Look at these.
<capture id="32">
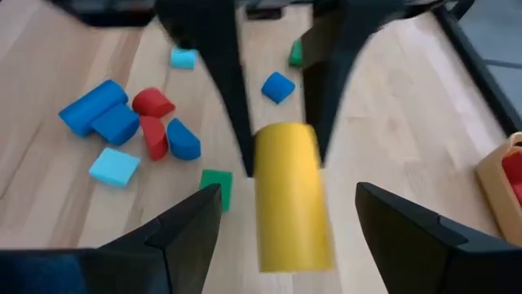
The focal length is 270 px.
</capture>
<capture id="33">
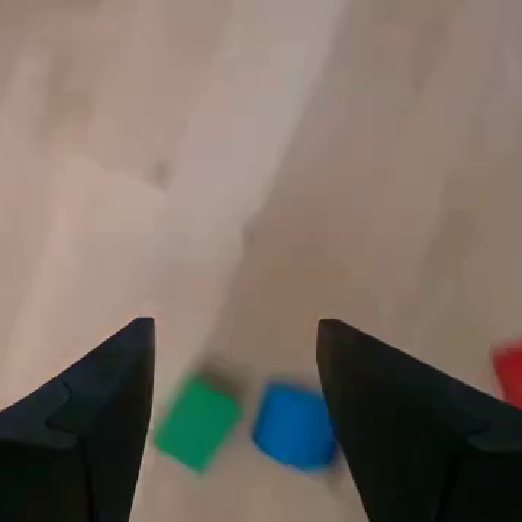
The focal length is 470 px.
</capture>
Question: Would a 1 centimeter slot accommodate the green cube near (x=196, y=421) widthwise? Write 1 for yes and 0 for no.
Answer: 0

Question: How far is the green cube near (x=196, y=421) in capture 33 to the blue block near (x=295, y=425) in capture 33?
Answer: Close to 4.4 centimeters.

